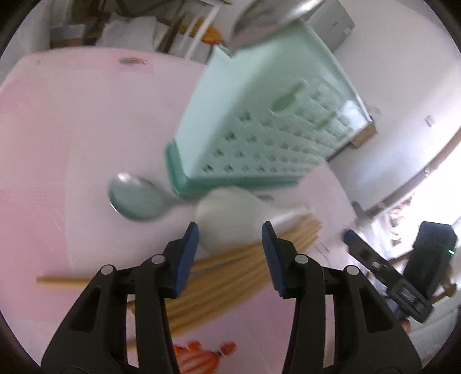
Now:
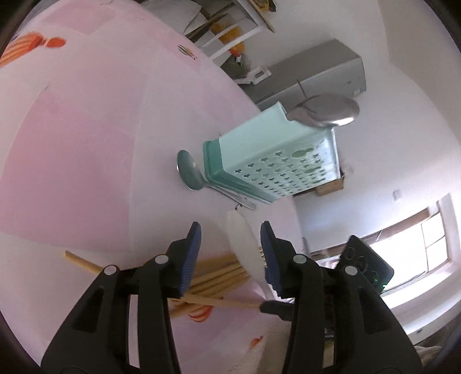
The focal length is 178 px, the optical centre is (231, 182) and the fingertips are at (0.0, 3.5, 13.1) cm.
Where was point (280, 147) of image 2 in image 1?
[238, 105]
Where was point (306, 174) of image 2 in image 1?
[321, 131]
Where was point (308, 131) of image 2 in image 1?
[268, 52]
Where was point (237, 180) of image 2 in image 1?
[223, 179]
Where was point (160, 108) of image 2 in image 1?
[98, 138]
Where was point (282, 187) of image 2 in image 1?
[299, 162]
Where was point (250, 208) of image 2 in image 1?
[265, 201]
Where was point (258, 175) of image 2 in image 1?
[245, 160]
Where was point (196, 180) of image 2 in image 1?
[151, 206]
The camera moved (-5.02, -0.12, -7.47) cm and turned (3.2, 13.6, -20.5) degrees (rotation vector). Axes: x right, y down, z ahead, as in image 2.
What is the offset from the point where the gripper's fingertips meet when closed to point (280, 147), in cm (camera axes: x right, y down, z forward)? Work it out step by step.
In image 1: (238, 105)
Lens distortion: small
Corrected for the turn = (238, 105) rotated by (-3.2, -13.6, 20.5) degrees = (221, 116)
Disparity in x = 221 - 280 = -59 px
Pixels from centre = 221 - 231 = -10 px
Depth = (focal length × move right - pixels from centre × move ahead) / disparity = (178 × (-5.02) - (-10) × (-7.47)) / (-59) = (-893.56 - 74.7) / (-59) = -968.26 / (-59) = 16.4 cm
Right of the camera ≈ 4.6 cm
Down from the camera ≈ -3.5 cm
From the fingertips = (right, down, depth) - fingertips = (4.6, -3.5, 16.4) - (0.0, 3.5, 13.1) = (4.6, -7.0, 3.3) cm
Between the fingers? no
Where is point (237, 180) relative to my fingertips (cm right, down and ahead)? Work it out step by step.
In image 1: (223, 179)
Lens distortion: small
Corrected for the turn = (223, 179) rotated by (-3.2, -13.6, 20.5) degrees = (180, 178)
Disparity in x = 180 - 237 = -57 px
Pixels from centre = 180 - 231 = -51 px
Depth = (focal length × move right - pixels from centre × move ahead) / disparity = (178 × (-5.02) - (-51) × (-7.47)) / (-57) = (-893.56 - 380.97) / (-57) = -1274.53 / (-57) = 22.4 cm
Right of the camera = (x - centre x) × depth / focal length = (237 - 231) × 22.4 / 178 = 0.8 cm
Down from the camera = (y - centre y) × depth / focal length = (180 - 182) × 22.4 / 178 = -0.3 cm
From the fingertips = (right, down, depth) - fingertips = (0.8, -0.3, 22.4) - (0.0, 3.5, 13.1) = (0.8, -3.8, 9.3) cm
Between the fingers? no
